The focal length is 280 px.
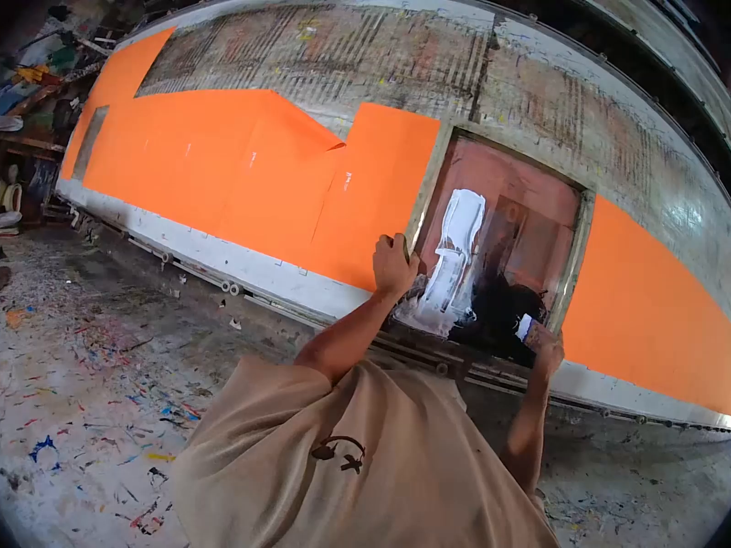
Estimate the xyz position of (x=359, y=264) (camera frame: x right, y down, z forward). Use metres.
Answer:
(-0.014, -0.022, 0.690)

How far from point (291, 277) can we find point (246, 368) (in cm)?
42.0

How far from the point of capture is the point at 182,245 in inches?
29.06

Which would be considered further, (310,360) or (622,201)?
(622,201)

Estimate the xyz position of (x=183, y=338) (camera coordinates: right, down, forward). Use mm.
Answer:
(-869, 305, 1113)

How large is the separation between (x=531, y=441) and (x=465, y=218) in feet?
1.67

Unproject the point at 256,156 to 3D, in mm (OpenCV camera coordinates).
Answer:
(-301, -328, 693)

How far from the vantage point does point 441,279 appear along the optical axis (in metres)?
0.66

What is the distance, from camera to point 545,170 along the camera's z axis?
0.58 m

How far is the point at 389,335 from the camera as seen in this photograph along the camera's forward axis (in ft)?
2.19

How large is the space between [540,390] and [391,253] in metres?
0.43

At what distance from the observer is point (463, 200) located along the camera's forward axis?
2.080ft

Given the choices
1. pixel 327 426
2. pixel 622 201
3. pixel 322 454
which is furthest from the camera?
pixel 622 201

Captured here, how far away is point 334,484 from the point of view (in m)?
0.17

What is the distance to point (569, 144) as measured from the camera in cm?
57.6

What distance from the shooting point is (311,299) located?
687mm

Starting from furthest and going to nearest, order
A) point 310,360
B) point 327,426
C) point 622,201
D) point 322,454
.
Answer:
1. point 622,201
2. point 310,360
3. point 327,426
4. point 322,454

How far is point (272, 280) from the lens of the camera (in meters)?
0.70

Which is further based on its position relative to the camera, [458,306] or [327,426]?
[458,306]

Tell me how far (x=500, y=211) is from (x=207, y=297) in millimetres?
1572

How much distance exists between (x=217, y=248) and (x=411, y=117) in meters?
0.65

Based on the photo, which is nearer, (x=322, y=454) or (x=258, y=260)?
(x=322, y=454)

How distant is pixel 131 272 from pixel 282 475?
2.02 meters
